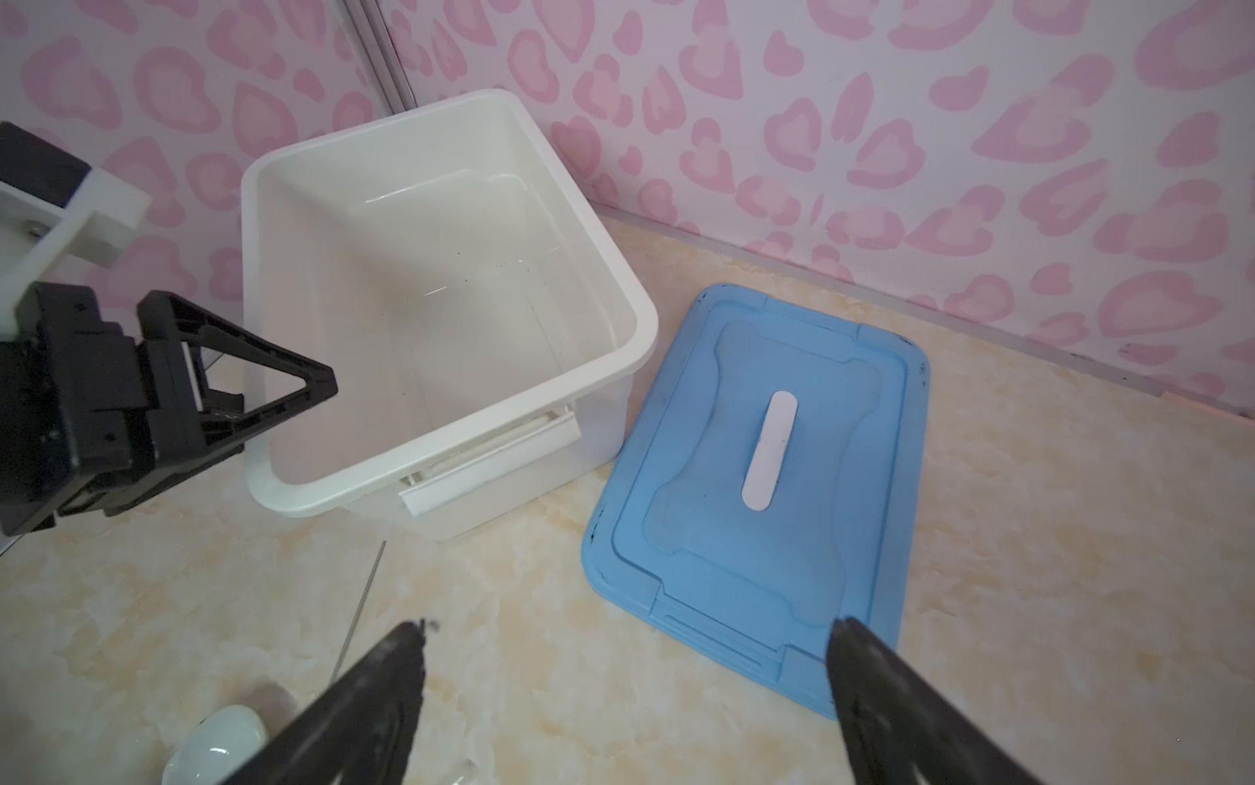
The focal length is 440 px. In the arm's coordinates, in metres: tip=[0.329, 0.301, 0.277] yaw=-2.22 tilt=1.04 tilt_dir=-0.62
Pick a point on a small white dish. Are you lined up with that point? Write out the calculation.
Small white dish: pixel (229, 737)
Spot straight below the gripper: (641, 680)
Error right in the image ≈ -0.289 m
Error up in the image ≈ -0.030 m
Image right, in the arm's axes = (cos(yaw), sin(yaw)) = (cos(-2.22), sin(-2.22)) = (-0.605, -0.797)
Image up, in the arm's axes = (-sin(yaw), cos(yaw)) = (0.797, -0.605)
Move = error right * image right + error up * image up = -0.289 * (-0.605, -0.797) + (-0.030) * (0.797, -0.605) = (0.151, 0.248) m
Goal = tip + move = (0.329, 0.301) + (0.151, 0.248) = (0.480, 0.549) m
Distance to move = sqrt(0.151^2 + 0.248^2) = 0.290 m
Lined up (within 0.02 m)? 0.290 >= 0.02, so no
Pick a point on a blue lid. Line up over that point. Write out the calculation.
Blue lid: pixel (742, 581)
Spot straight below the gripper: (641, 680)
Error right in the image ≈ 0.079 m
Error up in the image ≈ 0.059 m
Image right, in the arm's axes = (cos(yaw), sin(yaw)) = (cos(-2.22), sin(-2.22)) = (-0.605, -0.797)
Image up, in the arm's axes = (-sin(yaw), cos(yaw)) = (0.797, -0.605)
Move = error right * image right + error up * image up = 0.079 * (-0.605, -0.797) + 0.059 * (0.797, -0.605) = (-0.001, -0.099) m
Goal = tip + move = (0.329, 0.301) + (-0.001, -0.099) = (0.328, 0.202) m
Distance to move = sqrt((-0.001)^2 + (-0.099)^2) = 0.099 m
Already lined up (within 0.02 m)? 0.099 >= 0.02, so no
